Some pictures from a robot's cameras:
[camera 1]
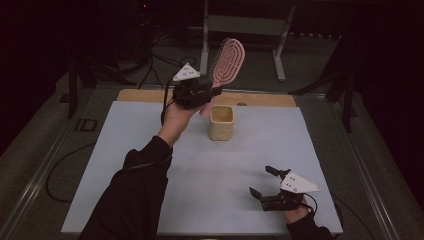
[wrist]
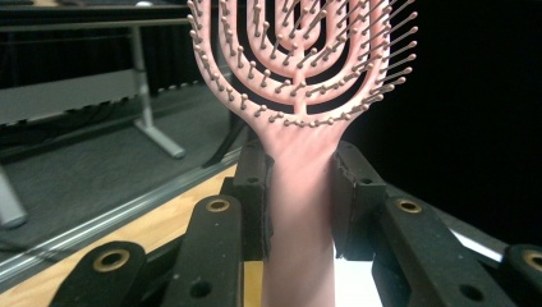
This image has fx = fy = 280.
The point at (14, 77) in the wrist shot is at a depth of 1.35 m.
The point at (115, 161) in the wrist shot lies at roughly 1.55 m from the camera.
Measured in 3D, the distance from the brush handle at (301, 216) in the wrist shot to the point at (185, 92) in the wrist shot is 2.50 m.
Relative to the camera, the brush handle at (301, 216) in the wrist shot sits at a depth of 0.09 m.
